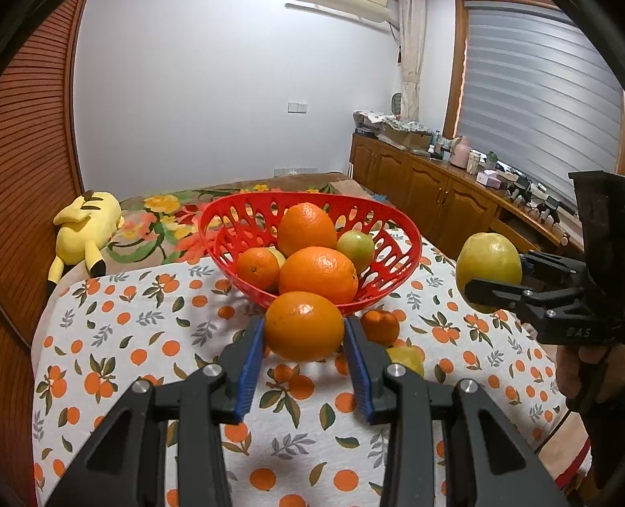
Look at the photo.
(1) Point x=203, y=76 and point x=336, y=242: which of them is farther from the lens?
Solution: Point x=203, y=76
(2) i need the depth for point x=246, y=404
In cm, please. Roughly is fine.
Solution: About 7cm
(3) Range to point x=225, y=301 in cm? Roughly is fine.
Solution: About 29cm
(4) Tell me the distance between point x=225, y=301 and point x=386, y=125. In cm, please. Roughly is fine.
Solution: About 195cm
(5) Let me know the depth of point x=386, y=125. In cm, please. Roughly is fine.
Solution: About 175cm
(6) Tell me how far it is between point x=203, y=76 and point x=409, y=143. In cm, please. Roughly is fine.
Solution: About 166cm
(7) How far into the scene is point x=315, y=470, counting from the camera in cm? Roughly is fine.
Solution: About 14cm
